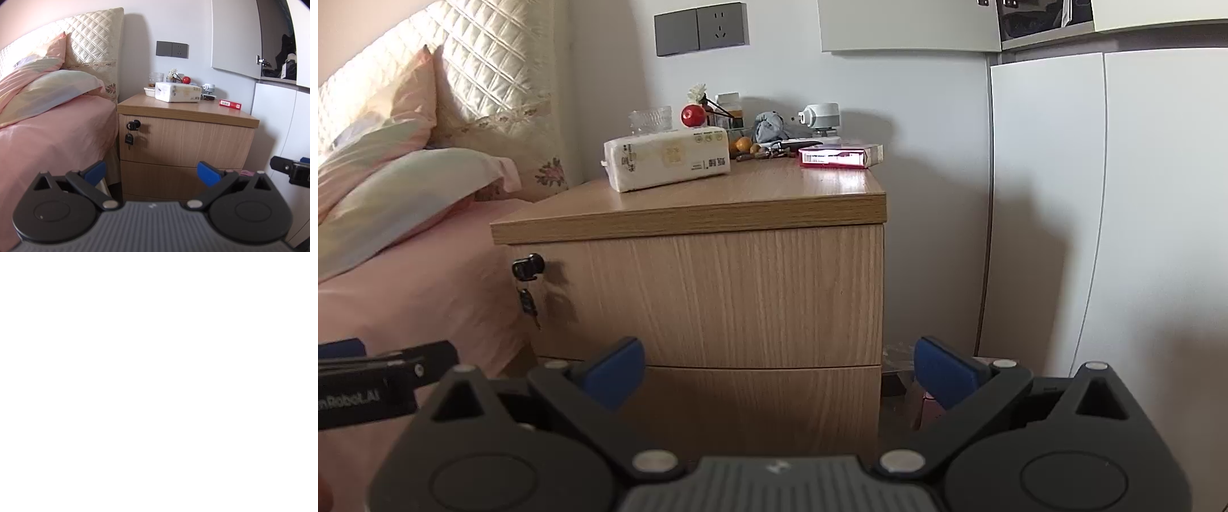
Input: What's the 3D distance the bed at (48, 136) to the spot at pixel (238, 27)? Reply in plain English.
Output: Estimated: 40.5 inches.
Input: Give me the depth of the wooden nightstand at (186, 140). Reply in plain English.
Output: The camera is 15.0 inches from the wooden nightstand at (186, 140).
Input: Which of the bed at (48, 136) and the spot at pixel (151, 214) is at the greater distance from the camera? Reply in plain English.
Output: The bed at (48, 136) is deeper.
